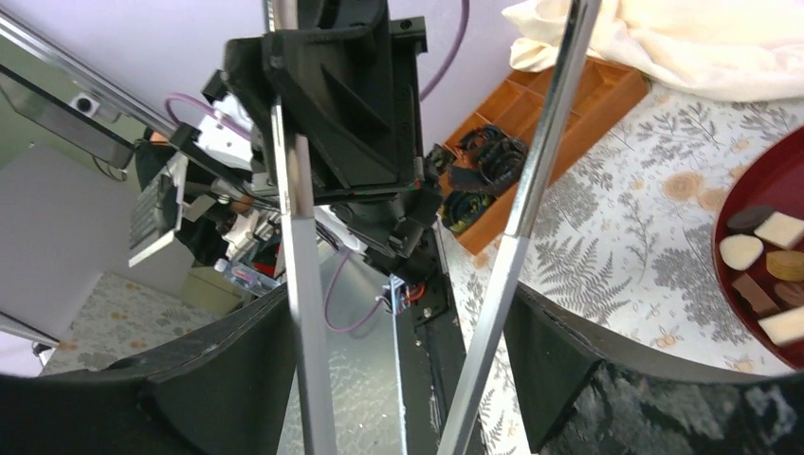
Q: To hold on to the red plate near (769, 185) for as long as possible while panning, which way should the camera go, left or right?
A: right
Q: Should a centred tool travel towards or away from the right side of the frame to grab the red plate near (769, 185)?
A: towards
